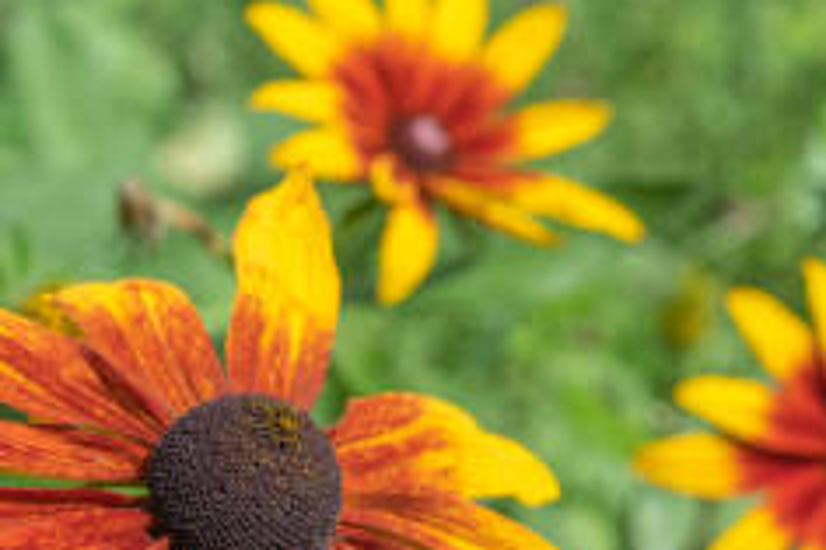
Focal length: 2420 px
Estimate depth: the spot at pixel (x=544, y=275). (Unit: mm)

Around 363 millimeters.

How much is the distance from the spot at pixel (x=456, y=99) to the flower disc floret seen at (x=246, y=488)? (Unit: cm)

approx 13.0 centimeters

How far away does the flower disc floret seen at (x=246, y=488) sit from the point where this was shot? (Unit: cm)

22.8 centimeters, roughly.

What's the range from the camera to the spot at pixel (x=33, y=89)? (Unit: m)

That's 0.472 meters.

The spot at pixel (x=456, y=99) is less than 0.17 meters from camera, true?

No.

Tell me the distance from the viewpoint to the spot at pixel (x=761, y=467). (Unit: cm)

Around 34.3 centimeters.

